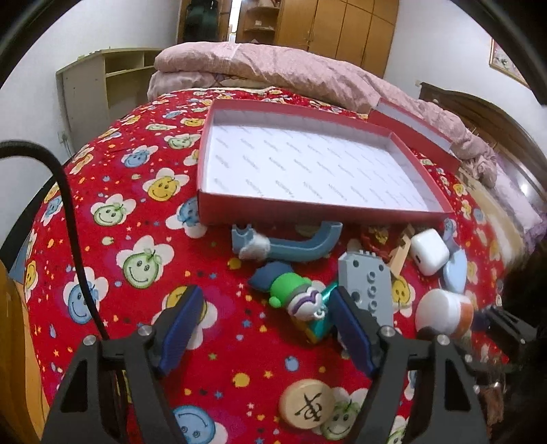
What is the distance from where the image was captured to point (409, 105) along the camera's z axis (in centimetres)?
60.2

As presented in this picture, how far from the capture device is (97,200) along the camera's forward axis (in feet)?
0.450

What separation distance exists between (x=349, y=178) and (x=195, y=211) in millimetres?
160

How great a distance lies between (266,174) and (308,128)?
0.129m

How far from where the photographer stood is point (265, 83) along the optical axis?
1.969ft

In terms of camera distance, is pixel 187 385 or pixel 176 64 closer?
pixel 187 385

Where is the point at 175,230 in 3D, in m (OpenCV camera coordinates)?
(-0.063, -0.002, 0.140)

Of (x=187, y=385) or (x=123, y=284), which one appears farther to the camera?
(x=123, y=284)

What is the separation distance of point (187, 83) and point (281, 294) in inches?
30.84

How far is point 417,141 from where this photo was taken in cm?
36.9

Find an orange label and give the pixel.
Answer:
(465, 316)

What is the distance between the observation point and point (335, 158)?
22.7 centimetres

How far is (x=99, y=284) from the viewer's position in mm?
101

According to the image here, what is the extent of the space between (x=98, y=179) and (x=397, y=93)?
1030 millimetres

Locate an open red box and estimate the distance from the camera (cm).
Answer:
(308, 215), 14.3 cm

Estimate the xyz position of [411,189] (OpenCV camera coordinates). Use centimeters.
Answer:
(20.1, -6.0, 23.1)

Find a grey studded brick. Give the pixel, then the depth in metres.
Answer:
[368,290], 0.118 metres

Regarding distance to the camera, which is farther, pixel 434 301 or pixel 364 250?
pixel 364 250

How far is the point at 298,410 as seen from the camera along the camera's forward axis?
78 mm

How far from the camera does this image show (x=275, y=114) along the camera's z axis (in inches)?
9.40
